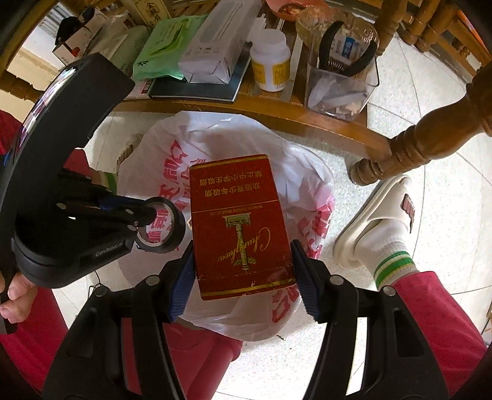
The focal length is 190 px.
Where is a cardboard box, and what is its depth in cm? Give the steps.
Position in the image: (243, 254)
Edges: (193, 234), (283, 219)
Apparent size = √((283 - 193)² + (234 - 219)²) = 91 px
Physical size ≈ 5.2 cm
Depth = focal length × physical size / apparent size = 190 × 5.2 / 91 = 10.9 cm
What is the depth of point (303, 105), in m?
0.228
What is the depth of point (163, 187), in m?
0.244
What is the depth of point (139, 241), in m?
0.148
